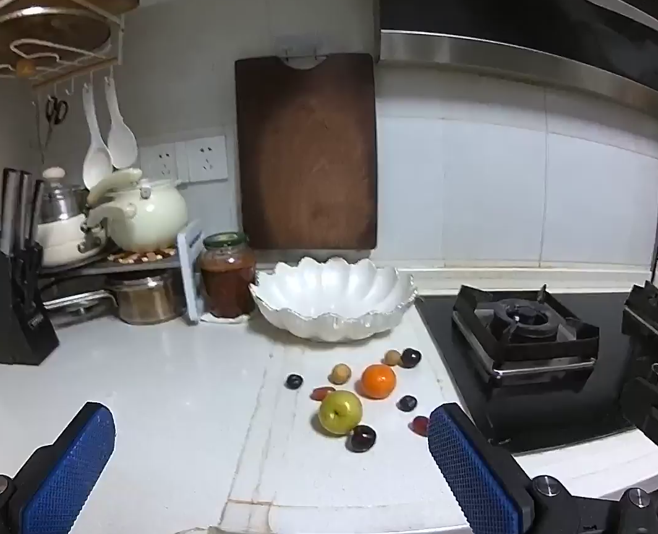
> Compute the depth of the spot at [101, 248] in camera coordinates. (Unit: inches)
25in
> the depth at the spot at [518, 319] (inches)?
22in
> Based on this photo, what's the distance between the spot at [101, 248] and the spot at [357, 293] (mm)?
513mm
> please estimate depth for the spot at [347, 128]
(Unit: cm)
69cm
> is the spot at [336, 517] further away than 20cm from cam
yes
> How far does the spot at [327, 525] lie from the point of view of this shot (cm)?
27cm
